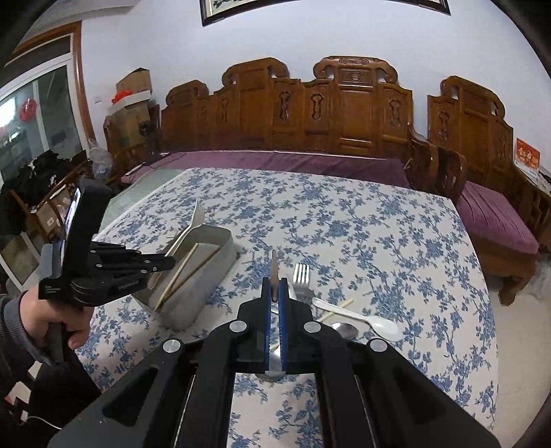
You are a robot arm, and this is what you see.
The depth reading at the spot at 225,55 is 1.167 m.
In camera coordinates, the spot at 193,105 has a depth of 1.484 m.
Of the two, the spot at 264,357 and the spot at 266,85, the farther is the spot at 266,85.
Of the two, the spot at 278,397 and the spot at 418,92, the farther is the spot at 418,92.
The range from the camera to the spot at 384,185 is 0.606 m.
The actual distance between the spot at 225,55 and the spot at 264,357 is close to 1.815 m.
